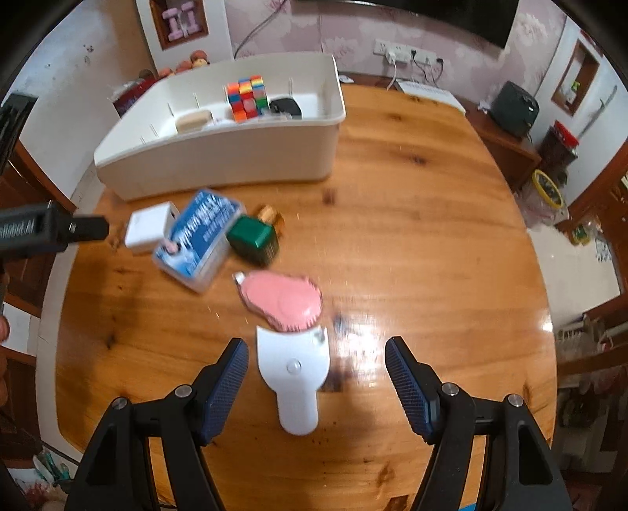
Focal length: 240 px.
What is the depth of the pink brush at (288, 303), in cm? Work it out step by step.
True span ~ 6.7 cm
Endpoints: (239, 293), (322, 310)
Span in pixels = sqrt((322 - 239)**2 + (310 - 293)**2) = 85 px
Distance = focal length * true span / span in pixels = 240 * 6.7 / 85 = 18.9 cm
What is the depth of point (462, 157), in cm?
28.0
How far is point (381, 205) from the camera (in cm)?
23.7
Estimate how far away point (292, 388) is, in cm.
15.6
